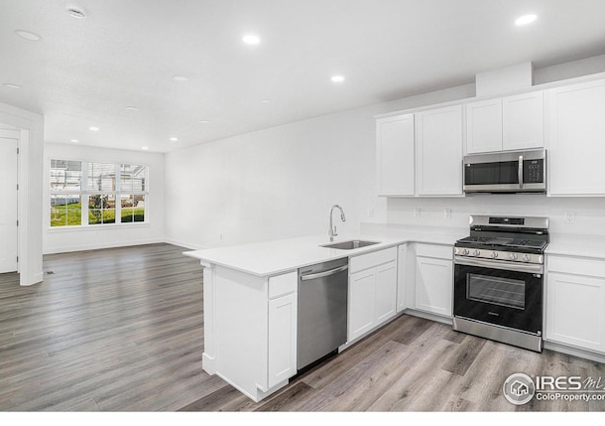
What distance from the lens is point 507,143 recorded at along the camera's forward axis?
3230 mm

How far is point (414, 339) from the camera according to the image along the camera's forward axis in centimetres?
326

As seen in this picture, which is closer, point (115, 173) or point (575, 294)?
point (575, 294)

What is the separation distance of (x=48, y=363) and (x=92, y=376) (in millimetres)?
532

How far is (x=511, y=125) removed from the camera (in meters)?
3.19

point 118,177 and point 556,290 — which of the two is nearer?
point 556,290

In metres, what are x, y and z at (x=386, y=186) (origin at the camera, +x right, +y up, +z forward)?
(1.04, 0.33, 4.12)

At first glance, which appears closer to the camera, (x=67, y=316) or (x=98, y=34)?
(x=98, y=34)

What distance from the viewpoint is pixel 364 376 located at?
255 centimetres

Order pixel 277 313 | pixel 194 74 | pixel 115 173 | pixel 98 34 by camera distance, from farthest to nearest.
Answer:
pixel 115 173 → pixel 194 74 → pixel 98 34 → pixel 277 313

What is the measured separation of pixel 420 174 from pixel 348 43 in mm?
1707

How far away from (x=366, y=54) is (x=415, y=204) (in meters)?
1.97

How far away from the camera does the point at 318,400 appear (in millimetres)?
2242

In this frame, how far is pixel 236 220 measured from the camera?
7027 mm

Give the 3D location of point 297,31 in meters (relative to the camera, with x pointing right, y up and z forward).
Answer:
(-0.04, 1.44, 2.64)

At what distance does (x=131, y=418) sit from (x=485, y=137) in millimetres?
3633

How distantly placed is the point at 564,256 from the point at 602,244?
48 cm

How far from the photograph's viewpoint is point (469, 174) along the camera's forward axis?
343 cm

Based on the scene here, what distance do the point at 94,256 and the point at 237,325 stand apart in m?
6.75

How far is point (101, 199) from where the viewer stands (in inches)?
346

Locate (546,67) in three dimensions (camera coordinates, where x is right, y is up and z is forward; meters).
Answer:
(2.43, 1.45, 3.27)

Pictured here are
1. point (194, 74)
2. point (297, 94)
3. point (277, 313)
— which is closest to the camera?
point (277, 313)

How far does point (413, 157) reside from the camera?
388cm
